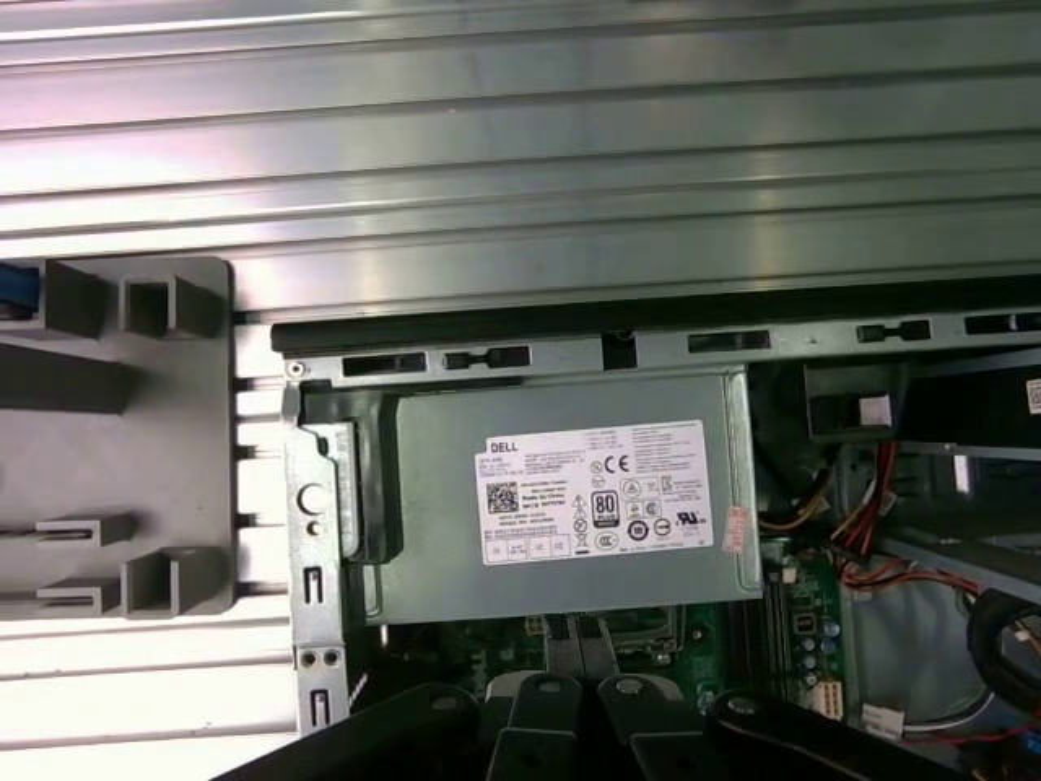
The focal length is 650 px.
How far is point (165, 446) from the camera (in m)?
0.370
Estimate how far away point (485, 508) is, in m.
0.216
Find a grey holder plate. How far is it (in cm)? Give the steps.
Position in the image: (147, 467)
Edges: (117, 259), (117, 614)
Apparent span = 614 - 259 = 355 px
Real span ≈ 20.5 cm
Distance from the camera = focal length · real span / apparent span = 650 · 20.5 / 355 = 37.5 cm
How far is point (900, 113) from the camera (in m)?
0.380
